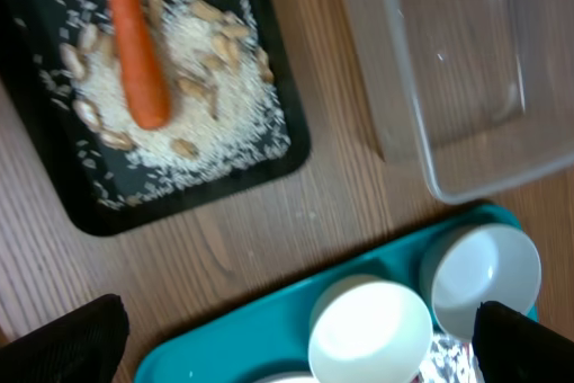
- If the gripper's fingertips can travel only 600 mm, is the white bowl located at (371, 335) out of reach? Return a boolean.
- false
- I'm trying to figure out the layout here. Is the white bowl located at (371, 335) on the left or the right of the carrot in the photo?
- right
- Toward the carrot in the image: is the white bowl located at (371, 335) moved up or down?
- up
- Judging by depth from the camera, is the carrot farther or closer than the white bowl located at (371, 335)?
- closer
